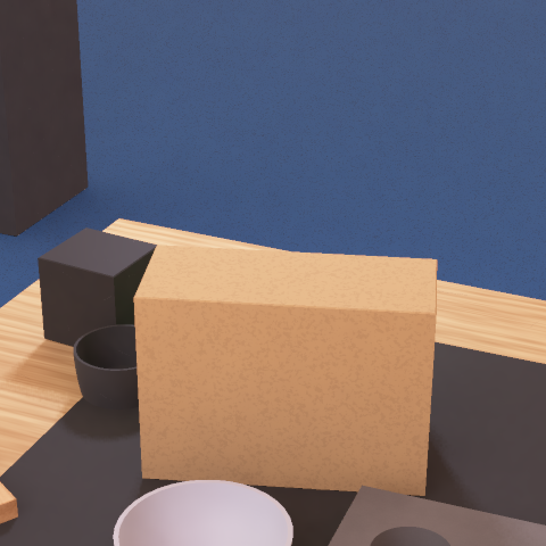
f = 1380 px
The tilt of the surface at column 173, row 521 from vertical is 33°.
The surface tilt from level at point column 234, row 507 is 66°.
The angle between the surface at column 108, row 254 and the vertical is 90°.
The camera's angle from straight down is 63°.
